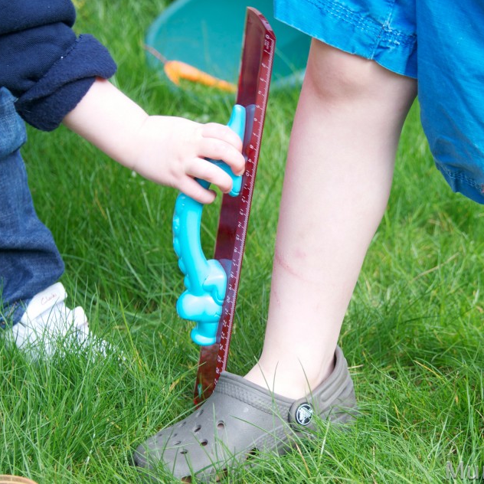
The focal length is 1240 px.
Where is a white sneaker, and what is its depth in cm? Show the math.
Location: (53, 325)
Edge pixels: (19, 320), (107, 345)
Span in pixels = sqrt((107 - 19)**2 + (345 - 320)**2) = 91 px
Real span ~ 7.9 cm
Distance from the camera = focal length * real span / span in pixels = 1240 * 7.9 / 91 = 107.6 cm
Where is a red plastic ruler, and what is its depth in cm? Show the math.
Location: (241, 201)
Edge pixels: (207, 396), (263, 17)
Span in pixels = sqrt((263 - 207)**2 + (396 - 17)**2) = 383 px
Real span ~ 30.6 cm
Distance from the camera = focal length * real span / span in pixels = 1240 * 30.6 / 383 = 99.1 cm
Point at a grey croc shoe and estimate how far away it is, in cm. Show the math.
Location: (243, 426)
Edge pixels: (135, 463), (354, 388)
Span in pixels = sqrt((354 - 135)**2 + (463 - 388)**2) = 231 px
Real span ~ 18.1 cm
Distance from the camera = focal length * real span / span in pixels = 1240 * 18.1 / 231 = 97.2 cm
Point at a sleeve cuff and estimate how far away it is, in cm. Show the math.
Location: (66, 83)
Edge pixels: (26, 121), (103, 47)
Span in pixels = sqrt((103 - 26)**2 + (121 - 47)**2) = 107 px
Real span ~ 7.7 cm
Distance from the camera = focal length * real span / span in pixels = 1240 * 7.7 / 107 = 89.2 cm
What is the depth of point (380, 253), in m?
1.258
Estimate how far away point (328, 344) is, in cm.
100.3
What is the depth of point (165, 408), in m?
1.001
